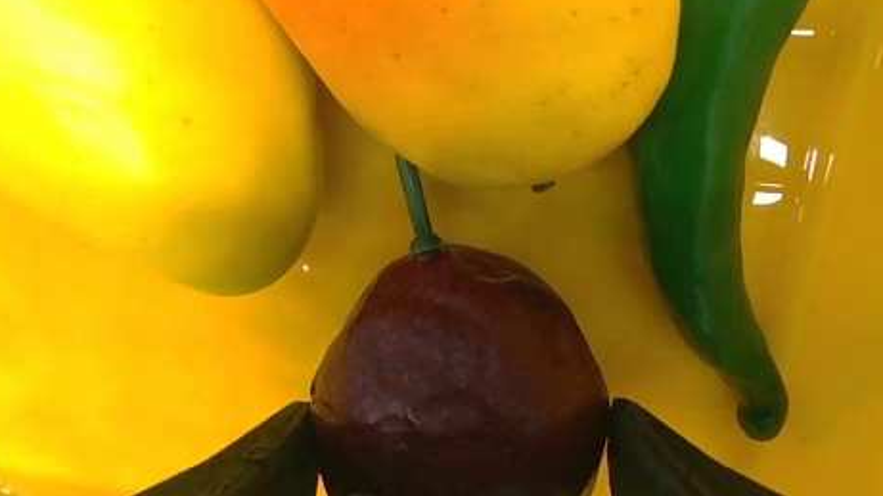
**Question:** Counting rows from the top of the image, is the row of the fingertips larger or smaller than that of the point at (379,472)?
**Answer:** smaller

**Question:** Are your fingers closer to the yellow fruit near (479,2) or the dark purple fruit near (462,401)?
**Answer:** the dark purple fruit

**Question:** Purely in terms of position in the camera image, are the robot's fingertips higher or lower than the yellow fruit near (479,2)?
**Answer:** lower

